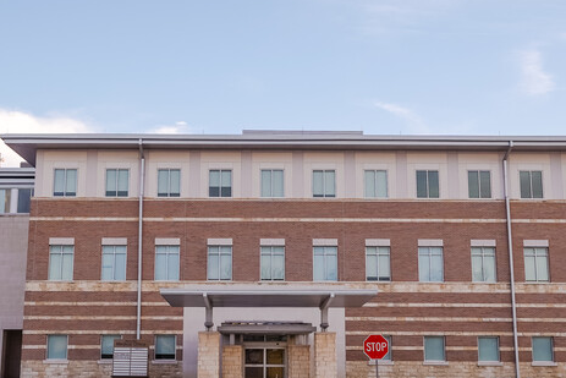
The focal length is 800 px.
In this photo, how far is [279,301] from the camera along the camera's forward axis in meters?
39.8

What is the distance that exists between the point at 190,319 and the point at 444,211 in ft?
49.2

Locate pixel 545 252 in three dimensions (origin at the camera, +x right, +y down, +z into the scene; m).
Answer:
(14.31, 3.47, 44.15)

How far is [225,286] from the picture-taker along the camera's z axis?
41991 mm

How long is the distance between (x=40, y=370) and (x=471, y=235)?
2417 centimetres

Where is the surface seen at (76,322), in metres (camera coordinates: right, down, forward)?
(-11.03, 7.12, 42.33)

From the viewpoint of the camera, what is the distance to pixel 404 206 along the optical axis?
43.9 meters

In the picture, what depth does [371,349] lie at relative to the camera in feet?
79.0

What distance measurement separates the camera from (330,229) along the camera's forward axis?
143 ft

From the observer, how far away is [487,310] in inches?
1705

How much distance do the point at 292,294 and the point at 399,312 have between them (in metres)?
8.72

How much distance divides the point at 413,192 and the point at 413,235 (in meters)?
2.37

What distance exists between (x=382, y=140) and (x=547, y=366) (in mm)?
14831

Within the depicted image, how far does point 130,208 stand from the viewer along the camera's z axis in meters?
43.4

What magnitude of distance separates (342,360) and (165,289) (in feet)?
34.9

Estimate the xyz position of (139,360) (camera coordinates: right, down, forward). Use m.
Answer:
(-7.43, 8.90, 41.31)

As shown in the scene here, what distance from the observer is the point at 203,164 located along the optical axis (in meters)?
44.0

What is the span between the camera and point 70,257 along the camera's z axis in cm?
4299
